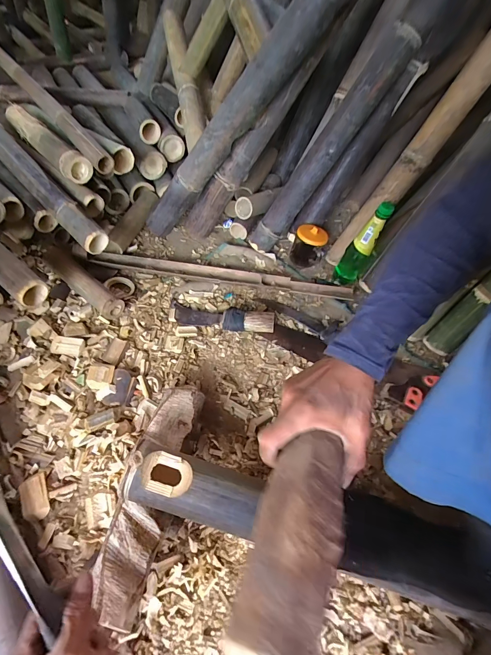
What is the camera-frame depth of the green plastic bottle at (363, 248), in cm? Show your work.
Edge pixels: (390, 202), (340, 284)
Actual size parallel to the image plane: about 22.7 cm
Apparent size = sqrt((390 - 340)^2 + (284 - 202)^2) = 96 px
Focal length: about 330 px
Distance = focal length * actual size / apparent size = 330 * 22.7 / 96 = 78.0 cm
